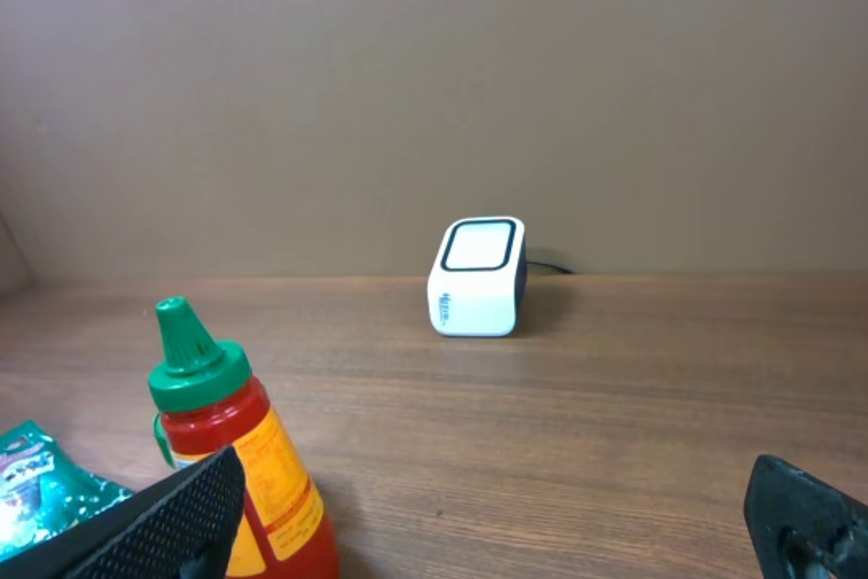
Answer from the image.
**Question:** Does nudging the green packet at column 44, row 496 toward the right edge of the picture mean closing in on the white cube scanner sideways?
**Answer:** yes

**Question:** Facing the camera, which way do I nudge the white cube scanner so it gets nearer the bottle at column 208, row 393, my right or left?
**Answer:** right

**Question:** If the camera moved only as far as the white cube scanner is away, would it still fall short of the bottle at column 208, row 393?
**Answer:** no

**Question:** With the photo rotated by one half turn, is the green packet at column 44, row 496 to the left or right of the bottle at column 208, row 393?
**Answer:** right

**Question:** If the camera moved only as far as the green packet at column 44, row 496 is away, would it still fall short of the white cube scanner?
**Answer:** yes

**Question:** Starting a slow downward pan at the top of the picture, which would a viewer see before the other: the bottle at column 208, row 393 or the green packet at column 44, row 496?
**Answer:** the bottle

